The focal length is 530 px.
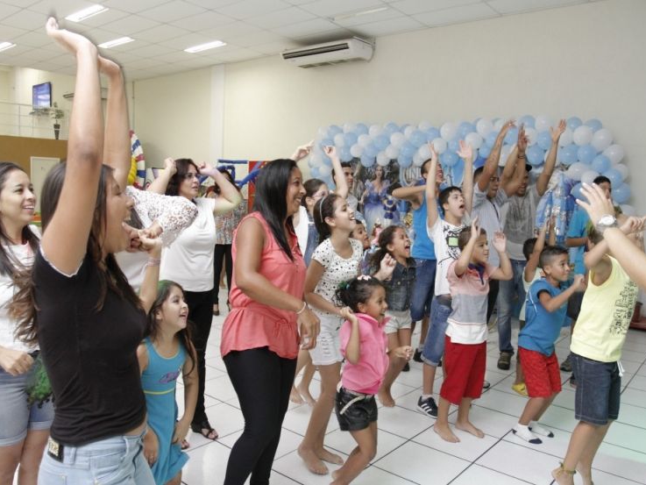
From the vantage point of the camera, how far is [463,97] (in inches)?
272

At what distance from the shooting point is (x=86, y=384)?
3.71 feet

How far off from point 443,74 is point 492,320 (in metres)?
3.34

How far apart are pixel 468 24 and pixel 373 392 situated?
5.84m

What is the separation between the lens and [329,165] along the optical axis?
739cm

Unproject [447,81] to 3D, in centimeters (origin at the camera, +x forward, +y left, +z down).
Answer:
(704, -166, -216)

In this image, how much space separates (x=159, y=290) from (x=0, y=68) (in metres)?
15.7

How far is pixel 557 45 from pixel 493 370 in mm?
4013

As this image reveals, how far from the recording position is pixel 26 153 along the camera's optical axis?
35.5 feet

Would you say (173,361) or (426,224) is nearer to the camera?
(173,361)

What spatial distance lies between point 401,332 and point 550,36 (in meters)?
4.58

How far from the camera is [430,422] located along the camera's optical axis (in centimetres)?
336

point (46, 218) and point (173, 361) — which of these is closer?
point (46, 218)

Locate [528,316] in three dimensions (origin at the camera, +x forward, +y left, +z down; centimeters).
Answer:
(322, -126, 45)

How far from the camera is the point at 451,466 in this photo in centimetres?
281

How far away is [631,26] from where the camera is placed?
5.68 meters

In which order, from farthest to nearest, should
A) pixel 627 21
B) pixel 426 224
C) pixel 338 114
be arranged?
1. pixel 338 114
2. pixel 627 21
3. pixel 426 224

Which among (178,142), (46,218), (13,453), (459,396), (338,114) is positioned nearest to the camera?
(46,218)

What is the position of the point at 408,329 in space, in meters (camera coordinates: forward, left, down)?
(3.53, -0.58, 0.58)

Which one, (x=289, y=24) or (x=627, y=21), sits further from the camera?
(x=289, y=24)

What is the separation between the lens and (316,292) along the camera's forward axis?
9.02 ft

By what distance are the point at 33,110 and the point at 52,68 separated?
9.94 feet

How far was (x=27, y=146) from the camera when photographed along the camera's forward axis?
10.8 m
